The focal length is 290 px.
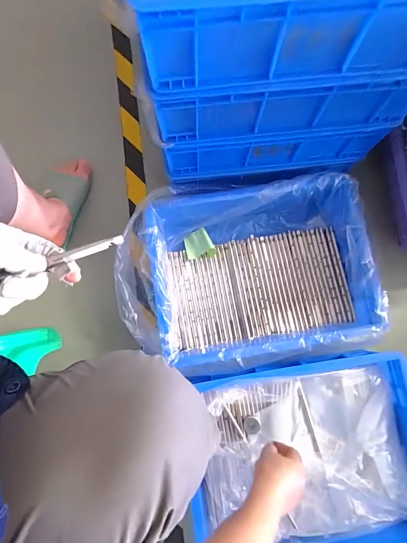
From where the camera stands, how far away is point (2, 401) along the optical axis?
0.294m

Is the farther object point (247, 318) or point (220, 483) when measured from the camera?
point (247, 318)

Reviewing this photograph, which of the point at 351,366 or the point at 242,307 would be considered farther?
the point at 242,307

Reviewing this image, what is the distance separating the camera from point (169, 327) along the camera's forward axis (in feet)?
1.705

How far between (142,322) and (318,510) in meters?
0.447

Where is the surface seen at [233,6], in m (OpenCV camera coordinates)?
(0.028, -0.243, 0.265)

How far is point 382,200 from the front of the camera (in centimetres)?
62.6

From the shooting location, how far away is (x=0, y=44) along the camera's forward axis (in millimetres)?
1298

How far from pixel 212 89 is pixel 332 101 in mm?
180

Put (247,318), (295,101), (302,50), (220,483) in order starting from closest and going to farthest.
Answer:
1. (302,50)
2. (295,101)
3. (220,483)
4. (247,318)

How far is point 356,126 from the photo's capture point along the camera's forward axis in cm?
47.2

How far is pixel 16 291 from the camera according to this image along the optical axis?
23.7 centimetres

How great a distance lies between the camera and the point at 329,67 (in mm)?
357

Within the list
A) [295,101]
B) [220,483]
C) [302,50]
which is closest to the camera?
[302,50]

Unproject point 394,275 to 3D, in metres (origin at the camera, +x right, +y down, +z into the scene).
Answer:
(0.421, 0.009, 0.640)

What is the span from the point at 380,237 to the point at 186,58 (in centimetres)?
55.1

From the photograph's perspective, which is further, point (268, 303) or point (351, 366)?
point (268, 303)

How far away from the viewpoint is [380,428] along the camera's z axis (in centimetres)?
51.9

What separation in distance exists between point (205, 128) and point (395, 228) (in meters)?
0.473

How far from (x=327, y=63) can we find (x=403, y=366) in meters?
0.496

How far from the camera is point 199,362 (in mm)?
505

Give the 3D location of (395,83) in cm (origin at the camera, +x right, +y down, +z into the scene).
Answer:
(25.6, -25.1, 38.6)

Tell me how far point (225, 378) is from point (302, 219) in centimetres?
38.2
